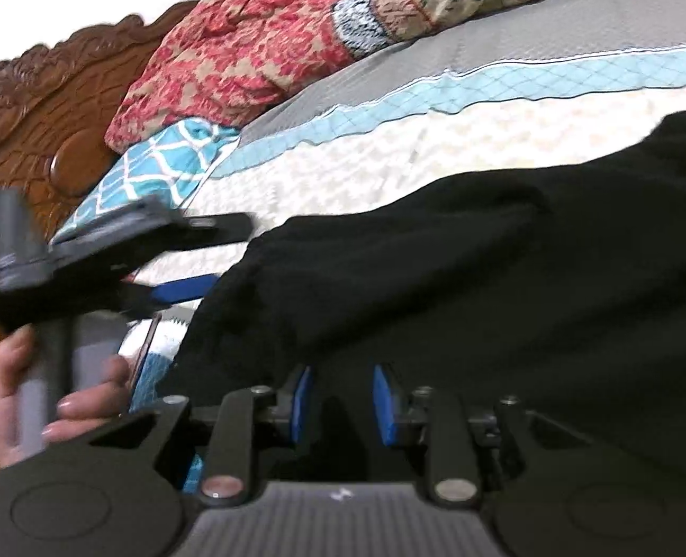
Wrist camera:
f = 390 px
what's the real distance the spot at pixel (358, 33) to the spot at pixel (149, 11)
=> 98.0 cm
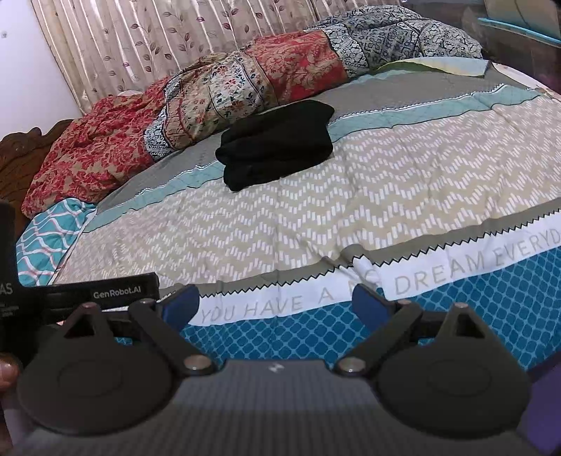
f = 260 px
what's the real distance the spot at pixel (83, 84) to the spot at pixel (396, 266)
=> 181.6 cm
